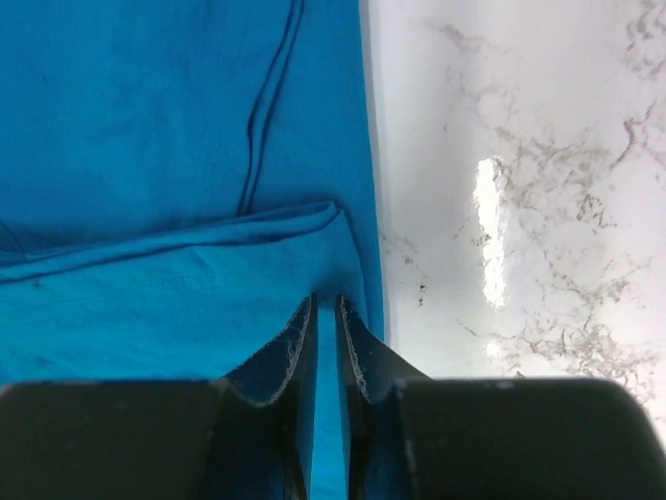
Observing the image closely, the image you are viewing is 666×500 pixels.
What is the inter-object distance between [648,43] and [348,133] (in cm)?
8.6

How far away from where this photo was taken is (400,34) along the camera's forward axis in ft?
0.399

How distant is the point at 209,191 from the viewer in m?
0.149

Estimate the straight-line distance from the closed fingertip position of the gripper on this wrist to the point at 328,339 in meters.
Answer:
0.017

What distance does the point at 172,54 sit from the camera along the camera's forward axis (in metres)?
0.134

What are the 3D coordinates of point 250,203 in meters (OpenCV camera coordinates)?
(-0.029, -0.017, 0.148)

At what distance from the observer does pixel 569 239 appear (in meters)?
0.133

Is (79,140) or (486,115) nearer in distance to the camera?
(486,115)

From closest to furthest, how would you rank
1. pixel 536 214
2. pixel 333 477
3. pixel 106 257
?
pixel 536 214 < pixel 106 257 < pixel 333 477

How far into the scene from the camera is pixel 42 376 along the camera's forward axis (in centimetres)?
19.3

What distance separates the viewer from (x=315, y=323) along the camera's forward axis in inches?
5.65

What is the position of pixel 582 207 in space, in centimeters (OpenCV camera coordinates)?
(8.0, -1.4, 12.9)

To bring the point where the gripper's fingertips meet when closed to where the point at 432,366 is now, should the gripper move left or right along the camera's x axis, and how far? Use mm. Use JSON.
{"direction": "right", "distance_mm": 43}

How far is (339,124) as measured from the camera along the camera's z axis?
0.133 metres

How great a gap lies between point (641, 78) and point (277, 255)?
4.82 inches

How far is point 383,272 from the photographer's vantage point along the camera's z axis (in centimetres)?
15.3

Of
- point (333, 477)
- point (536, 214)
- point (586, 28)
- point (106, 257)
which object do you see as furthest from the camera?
point (333, 477)

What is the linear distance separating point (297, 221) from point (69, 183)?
9.6cm

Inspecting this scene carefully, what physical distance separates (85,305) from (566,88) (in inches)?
7.56

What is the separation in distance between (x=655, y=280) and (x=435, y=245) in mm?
72

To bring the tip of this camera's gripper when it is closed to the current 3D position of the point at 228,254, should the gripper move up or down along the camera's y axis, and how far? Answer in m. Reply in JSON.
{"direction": "up", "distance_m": 0.019}

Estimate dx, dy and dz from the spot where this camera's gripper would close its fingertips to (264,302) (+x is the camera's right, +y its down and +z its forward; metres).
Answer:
(-0.024, -0.001, 0.010)

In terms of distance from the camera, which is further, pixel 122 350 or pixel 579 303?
pixel 122 350

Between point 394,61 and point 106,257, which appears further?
point 106,257

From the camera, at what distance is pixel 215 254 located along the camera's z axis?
151mm

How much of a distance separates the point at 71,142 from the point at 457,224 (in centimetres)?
14.7

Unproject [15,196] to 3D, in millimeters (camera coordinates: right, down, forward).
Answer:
(-130, -22, 165)
